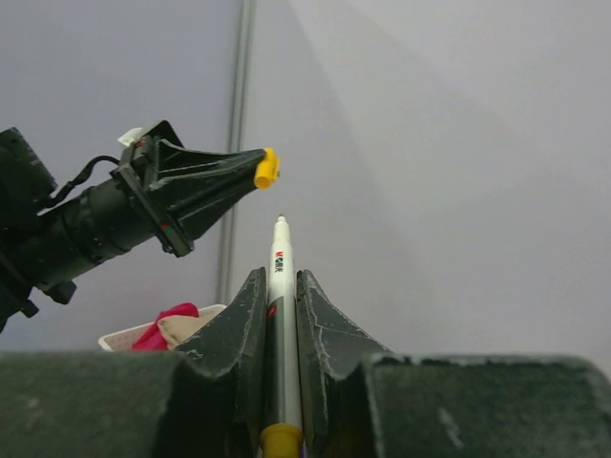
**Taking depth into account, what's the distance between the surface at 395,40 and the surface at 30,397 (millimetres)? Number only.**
815

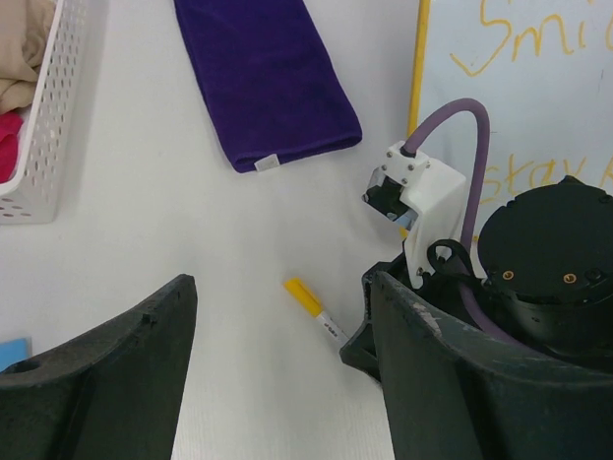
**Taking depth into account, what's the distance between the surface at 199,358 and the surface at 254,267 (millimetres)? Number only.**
93

